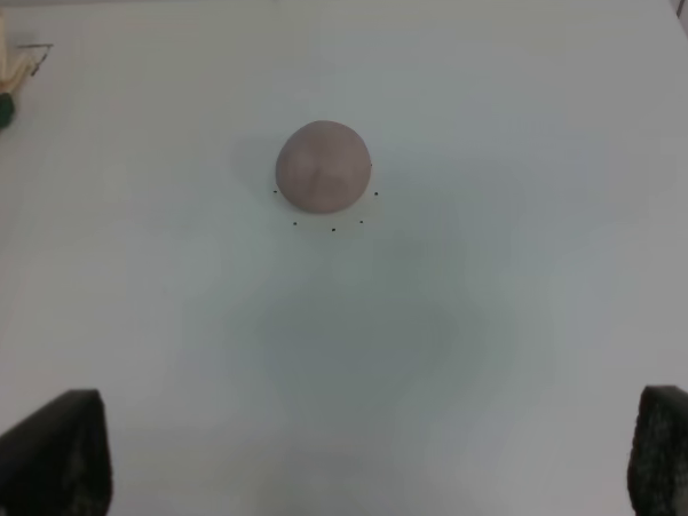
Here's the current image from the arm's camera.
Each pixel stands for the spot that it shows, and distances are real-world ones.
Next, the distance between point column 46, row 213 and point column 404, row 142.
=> Around 28.2 centimeters
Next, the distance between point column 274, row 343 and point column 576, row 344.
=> Around 18.5 centimeters
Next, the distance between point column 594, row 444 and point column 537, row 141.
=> Around 25.0 centimeters
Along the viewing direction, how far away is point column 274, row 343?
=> Around 43.7 centimeters
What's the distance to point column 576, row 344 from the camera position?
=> Around 41.9 centimeters
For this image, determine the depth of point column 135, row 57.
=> Around 65.8 centimeters
